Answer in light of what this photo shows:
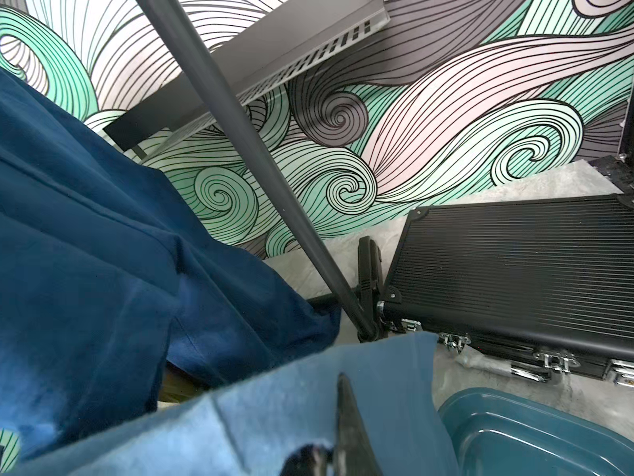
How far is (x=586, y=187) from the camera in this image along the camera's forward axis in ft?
1.36

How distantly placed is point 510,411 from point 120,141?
0.57 meters

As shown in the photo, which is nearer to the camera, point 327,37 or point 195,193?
point 327,37

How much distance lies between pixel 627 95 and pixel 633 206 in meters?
0.21

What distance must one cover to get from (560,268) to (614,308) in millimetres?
59

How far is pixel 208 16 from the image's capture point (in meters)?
0.41

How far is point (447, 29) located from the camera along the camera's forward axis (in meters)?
0.38

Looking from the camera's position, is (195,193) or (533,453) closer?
(533,453)

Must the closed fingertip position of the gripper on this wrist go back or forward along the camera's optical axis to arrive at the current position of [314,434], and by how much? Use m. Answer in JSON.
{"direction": "back", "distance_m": 0.021}

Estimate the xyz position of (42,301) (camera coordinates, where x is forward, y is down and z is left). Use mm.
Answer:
(129, 27, 127)

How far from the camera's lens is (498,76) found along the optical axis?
1.323ft

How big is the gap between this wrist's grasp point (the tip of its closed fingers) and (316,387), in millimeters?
12

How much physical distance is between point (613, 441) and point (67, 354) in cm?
37.5

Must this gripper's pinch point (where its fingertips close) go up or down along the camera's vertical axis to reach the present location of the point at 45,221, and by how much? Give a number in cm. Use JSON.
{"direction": "up", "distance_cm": 5.8}

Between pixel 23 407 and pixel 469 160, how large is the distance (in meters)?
0.59

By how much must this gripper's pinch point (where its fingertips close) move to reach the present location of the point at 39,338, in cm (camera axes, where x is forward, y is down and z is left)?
(2.8, -0.8, 12.7)

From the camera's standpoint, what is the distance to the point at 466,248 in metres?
0.38

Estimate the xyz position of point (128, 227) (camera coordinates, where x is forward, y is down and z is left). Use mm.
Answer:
(188, -7, 129)

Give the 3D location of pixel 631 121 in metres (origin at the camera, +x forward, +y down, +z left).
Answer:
(0.402, -0.172, -0.501)

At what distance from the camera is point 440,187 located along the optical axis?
1.770 ft

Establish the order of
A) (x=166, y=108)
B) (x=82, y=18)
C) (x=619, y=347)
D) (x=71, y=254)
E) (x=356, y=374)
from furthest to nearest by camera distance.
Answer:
(x=82, y=18), (x=166, y=108), (x=619, y=347), (x=71, y=254), (x=356, y=374)

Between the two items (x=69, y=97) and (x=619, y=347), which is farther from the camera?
(x=69, y=97)

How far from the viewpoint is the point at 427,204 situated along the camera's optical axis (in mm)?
568

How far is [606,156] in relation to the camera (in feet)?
1.48

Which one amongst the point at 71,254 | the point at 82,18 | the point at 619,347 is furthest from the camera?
the point at 82,18

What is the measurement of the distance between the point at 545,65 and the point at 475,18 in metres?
0.13

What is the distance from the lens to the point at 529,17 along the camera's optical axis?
1.166ft
